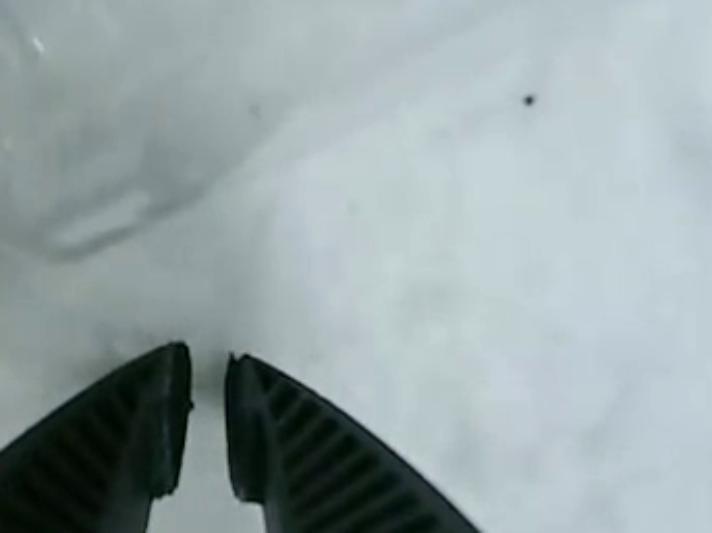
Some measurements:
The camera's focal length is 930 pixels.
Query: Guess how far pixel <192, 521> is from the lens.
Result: Approximately 147 millimeters
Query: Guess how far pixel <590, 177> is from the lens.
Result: Approximately 132 millimeters
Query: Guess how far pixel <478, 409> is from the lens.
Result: Approximately 144 millimeters
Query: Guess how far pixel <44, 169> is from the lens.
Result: Approximately 123 millimeters
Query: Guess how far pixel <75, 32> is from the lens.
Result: Approximately 118 millimeters
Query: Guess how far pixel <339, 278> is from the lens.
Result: Approximately 134 millimeters
